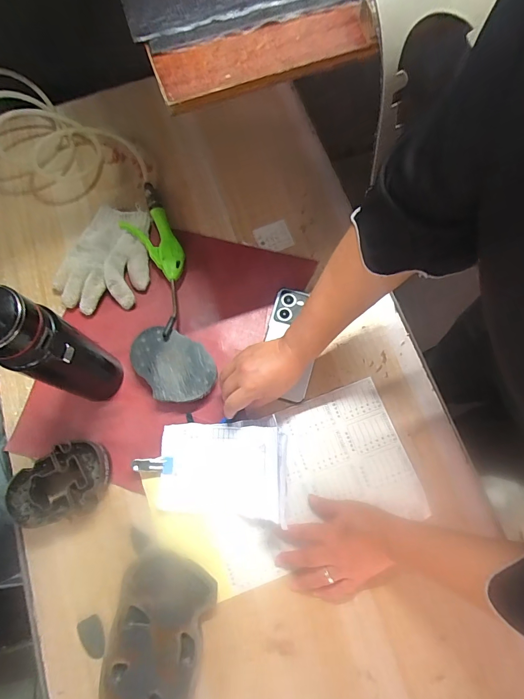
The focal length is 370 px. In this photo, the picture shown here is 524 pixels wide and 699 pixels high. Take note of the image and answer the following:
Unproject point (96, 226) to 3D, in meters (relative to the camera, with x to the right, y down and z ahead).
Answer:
(-0.268, -0.196, 0.619)

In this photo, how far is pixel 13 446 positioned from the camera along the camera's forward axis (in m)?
0.52

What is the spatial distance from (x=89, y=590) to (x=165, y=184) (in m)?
0.63

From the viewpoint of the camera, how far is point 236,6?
1.290 ft

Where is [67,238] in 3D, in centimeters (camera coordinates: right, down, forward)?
(-32.7, -18.4, 64.2)

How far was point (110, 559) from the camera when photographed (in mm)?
463

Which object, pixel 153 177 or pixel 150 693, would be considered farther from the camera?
pixel 153 177

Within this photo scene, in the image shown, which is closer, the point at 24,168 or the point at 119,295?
the point at 119,295

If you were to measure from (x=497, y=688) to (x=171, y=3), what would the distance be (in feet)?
2.75

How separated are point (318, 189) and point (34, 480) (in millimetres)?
601

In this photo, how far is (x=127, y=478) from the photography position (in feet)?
1.64

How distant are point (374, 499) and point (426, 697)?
23.2 centimetres

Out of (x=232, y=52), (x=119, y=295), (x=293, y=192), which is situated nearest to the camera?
(x=232, y=52)

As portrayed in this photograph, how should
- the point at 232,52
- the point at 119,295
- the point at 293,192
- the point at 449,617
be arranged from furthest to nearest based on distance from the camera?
the point at 293,192 > the point at 119,295 > the point at 449,617 > the point at 232,52

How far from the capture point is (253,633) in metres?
0.44

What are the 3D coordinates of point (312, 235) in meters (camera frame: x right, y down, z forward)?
(0.083, -0.179, 0.610)

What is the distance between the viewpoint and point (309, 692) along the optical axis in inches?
16.52

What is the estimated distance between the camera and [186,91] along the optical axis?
1.206ft

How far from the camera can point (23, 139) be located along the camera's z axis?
73.2 cm

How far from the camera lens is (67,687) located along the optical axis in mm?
426

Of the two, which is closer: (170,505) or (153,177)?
(170,505)

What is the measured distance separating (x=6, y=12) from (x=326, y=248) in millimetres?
643

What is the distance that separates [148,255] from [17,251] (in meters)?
0.23
